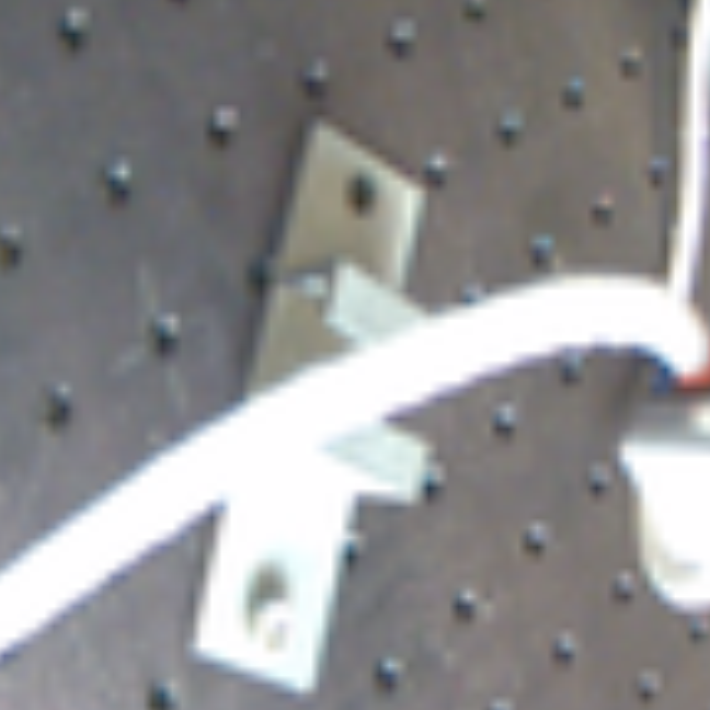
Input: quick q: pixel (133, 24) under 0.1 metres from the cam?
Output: No
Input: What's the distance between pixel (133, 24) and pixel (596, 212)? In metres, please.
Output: 0.137 metres
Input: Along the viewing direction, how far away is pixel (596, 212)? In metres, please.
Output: 0.281 metres
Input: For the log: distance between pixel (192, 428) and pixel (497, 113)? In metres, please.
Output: 0.101 metres
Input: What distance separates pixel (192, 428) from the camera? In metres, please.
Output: 0.212 metres
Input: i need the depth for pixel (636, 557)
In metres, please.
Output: 0.281 metres
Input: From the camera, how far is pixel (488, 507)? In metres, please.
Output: 0.253 metres
